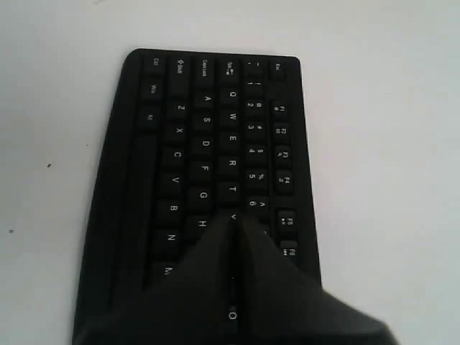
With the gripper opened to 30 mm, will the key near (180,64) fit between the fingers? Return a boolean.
True
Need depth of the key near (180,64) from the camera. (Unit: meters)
Roughly 0.27 m.
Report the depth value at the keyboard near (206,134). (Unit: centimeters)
Roughly 25 cm.
